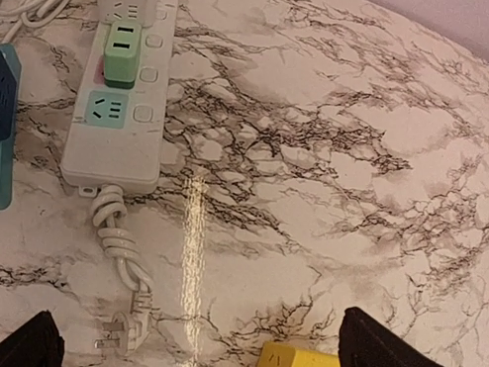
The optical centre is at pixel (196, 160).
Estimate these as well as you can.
What is the position of the white power strip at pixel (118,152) relative to the gripper's fingertip point, as x, y, z in centimetres with camera axes x right, y down, z forward?
Answer: [-6.2, -5.9, 16.5]
Tell me the x, y, z offset in centimetres from the gripper's fingertips to the green adapter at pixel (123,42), along camera axes x right, y down, z forward.
Answer: [-5.8, -14.6, 15.4]
